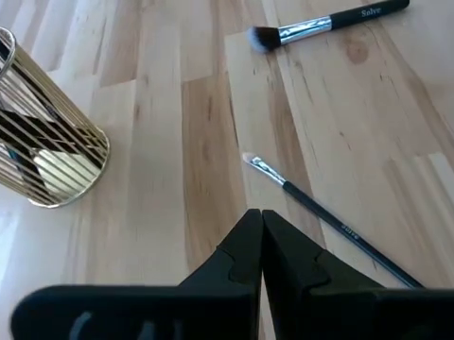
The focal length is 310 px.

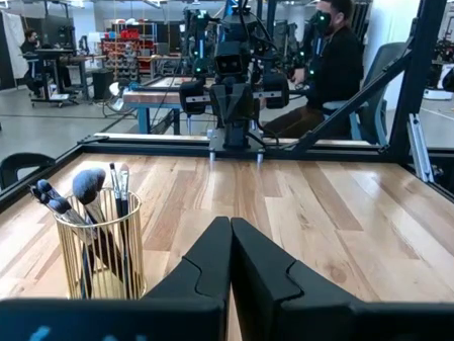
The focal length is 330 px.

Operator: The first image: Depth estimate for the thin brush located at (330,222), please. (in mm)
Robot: About 183 mm
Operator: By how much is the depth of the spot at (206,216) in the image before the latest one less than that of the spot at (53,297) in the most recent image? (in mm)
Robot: 110 mm
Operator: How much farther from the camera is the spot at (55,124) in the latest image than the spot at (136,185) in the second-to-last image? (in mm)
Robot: 3588 mm
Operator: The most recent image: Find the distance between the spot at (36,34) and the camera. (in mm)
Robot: About 4003 mm
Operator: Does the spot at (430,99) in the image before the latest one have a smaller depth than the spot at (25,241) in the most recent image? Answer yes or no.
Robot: Yes
